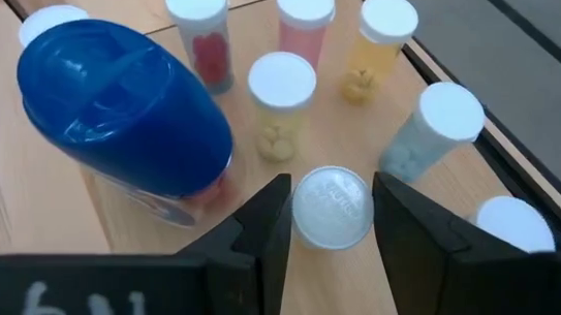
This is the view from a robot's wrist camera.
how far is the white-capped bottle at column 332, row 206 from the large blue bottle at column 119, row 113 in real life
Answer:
Approx. 6.8 centimeters.
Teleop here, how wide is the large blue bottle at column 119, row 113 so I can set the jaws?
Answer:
Approx. 4.0 centimeters.
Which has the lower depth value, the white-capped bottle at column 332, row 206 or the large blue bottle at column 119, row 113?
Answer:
The large blue bottle.
